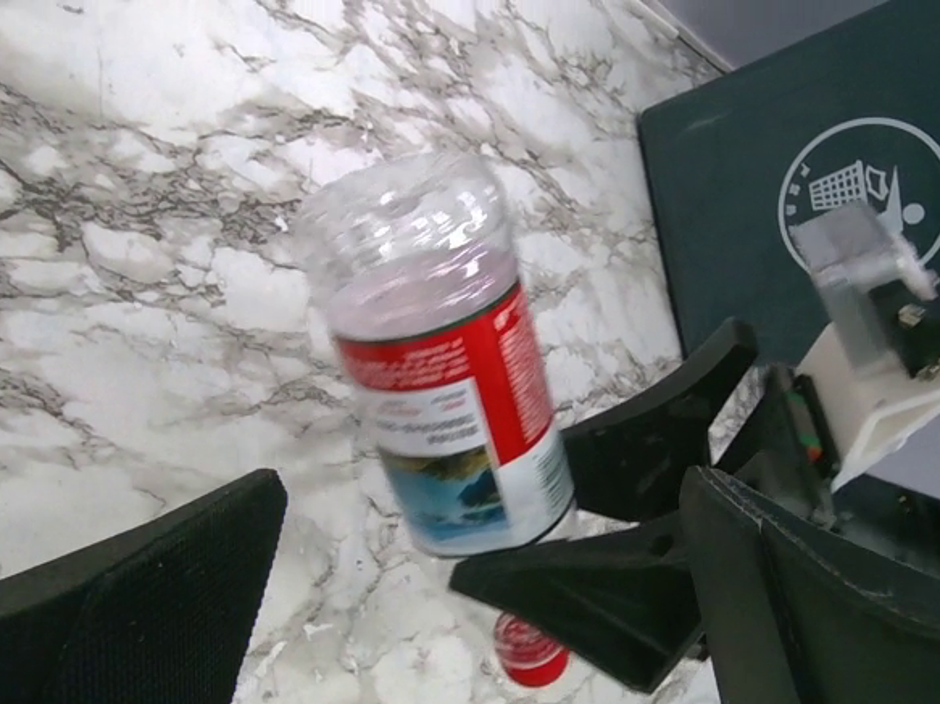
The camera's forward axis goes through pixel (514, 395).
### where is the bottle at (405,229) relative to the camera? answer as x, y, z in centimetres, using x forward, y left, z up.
(19.1, 3.0, 4.5)

